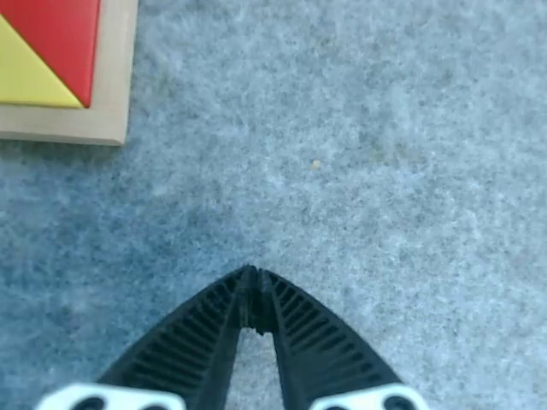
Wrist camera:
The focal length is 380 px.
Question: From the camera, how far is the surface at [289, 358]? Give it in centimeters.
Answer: 9

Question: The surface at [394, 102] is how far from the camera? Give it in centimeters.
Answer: 14

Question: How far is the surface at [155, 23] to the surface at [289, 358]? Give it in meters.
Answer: 0.12

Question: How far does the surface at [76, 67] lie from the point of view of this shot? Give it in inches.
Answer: 5

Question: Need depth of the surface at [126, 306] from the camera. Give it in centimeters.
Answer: 13

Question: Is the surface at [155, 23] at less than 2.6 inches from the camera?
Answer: no

